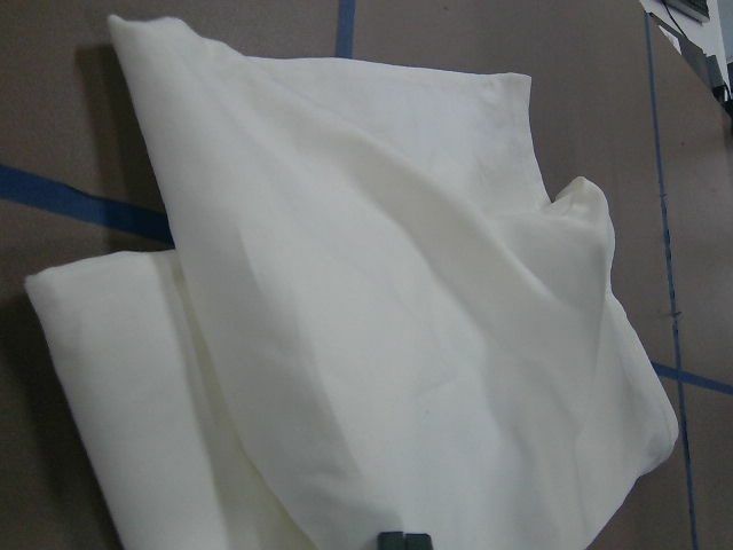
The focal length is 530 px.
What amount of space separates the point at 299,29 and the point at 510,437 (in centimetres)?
21.6

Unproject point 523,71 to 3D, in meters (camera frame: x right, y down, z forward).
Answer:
(0.111, -0.146, 0.376)

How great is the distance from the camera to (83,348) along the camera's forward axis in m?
0.148

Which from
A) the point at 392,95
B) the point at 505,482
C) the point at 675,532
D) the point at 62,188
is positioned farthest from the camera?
the point at 675,532

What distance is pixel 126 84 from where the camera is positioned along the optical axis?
18.5 centimetres

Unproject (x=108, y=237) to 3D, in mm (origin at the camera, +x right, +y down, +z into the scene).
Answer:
(-83, -13, 172)

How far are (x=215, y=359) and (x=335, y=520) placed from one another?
62mm

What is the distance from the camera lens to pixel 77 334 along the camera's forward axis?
14.7 cm

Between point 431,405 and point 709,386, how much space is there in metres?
0.433

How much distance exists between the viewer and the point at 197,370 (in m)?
0.164

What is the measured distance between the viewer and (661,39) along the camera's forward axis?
0.607 metres

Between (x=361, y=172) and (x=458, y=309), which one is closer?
(x=361, y=172)

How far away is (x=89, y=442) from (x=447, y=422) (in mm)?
138

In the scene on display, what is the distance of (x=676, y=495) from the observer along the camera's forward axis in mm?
427

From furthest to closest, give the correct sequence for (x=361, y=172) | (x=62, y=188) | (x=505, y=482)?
1. (x=505, y=482)
2. (x=361, y=172)
3. (x=62, y=188)

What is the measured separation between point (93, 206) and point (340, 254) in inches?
3.33

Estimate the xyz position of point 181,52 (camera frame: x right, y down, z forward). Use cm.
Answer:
(-6.2, -7.6, 17.9)

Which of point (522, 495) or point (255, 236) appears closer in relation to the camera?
point (255, 236)

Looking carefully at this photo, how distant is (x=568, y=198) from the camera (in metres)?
0.325

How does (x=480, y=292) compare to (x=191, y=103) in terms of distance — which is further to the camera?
(x=480, y=292)

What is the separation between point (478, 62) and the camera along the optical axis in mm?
339

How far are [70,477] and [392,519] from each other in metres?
0.097

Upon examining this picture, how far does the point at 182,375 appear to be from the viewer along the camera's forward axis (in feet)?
0.530
